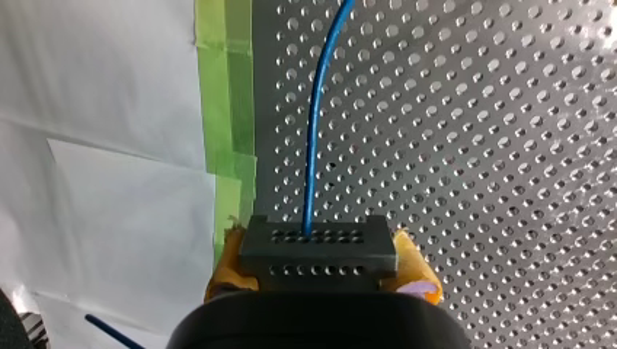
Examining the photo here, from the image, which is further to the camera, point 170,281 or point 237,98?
point 170,281

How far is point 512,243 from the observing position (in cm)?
39.4

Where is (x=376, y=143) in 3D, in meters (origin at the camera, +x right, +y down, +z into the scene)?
(0.057, -0.038, 0.381)

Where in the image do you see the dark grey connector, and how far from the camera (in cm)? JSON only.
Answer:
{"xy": [317, 242], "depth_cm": 12.2}

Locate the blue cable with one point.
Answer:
(313, 130)

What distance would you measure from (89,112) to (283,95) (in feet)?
0.677

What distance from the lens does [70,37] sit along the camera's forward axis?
410mm

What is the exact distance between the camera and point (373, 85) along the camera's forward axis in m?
0.362

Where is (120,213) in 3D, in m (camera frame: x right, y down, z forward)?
(-0.211, 0.029, 0.487)

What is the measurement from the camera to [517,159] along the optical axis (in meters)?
0.361

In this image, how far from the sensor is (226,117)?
40.2 centimetres

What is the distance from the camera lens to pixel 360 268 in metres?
0.116

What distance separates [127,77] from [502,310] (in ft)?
1.370

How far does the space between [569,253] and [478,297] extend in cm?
8.9

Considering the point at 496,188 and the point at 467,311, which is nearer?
the point at 496,188

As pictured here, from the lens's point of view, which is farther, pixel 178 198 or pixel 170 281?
pixel 170 281

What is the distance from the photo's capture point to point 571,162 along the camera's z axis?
0.354 metres

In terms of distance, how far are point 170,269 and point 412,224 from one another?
0.277m

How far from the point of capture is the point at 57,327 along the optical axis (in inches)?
24.44
